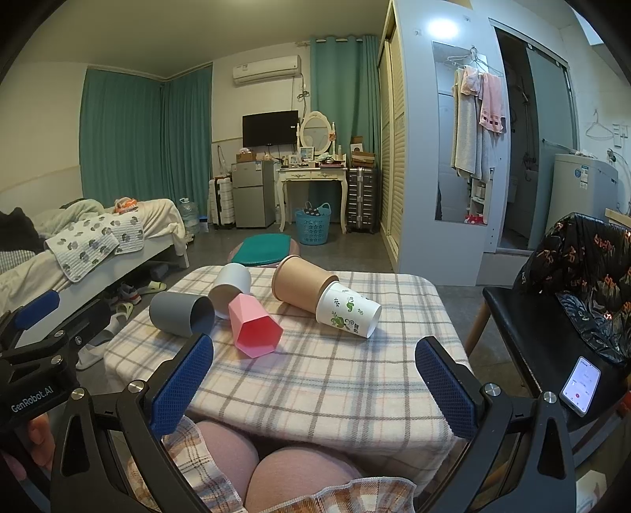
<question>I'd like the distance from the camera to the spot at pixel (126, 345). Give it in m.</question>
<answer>0.315 m.</answer>
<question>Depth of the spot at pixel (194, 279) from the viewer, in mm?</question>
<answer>554 mm.</answer>
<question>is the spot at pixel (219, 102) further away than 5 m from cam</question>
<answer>No.</answer>
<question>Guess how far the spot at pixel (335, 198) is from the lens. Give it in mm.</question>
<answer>2752 mm.</answer>
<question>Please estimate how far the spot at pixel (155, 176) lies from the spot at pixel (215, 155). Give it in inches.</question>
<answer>42.7 in.</answer>
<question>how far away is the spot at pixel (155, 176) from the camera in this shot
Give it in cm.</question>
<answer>302.9 cm.</answer>
